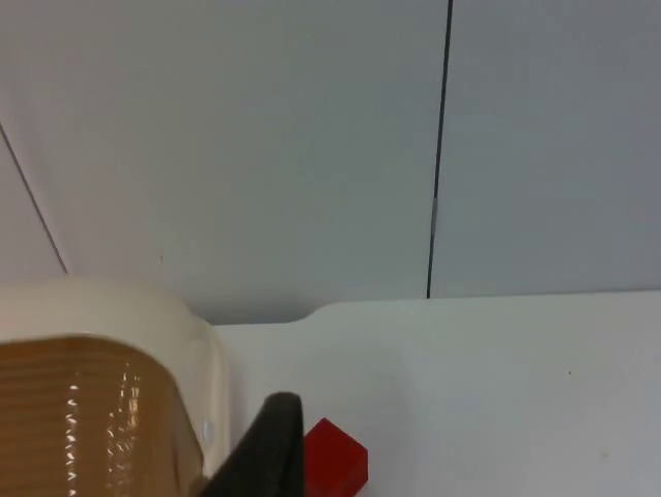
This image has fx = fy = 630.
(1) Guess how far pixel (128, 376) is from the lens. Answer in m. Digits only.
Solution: 0.367
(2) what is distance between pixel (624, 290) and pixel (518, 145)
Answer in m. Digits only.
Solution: 0.251
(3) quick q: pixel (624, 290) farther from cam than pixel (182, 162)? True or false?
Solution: True.
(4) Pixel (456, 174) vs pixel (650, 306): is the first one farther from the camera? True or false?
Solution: False.
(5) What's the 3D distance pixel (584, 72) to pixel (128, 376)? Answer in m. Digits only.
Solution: 0.428
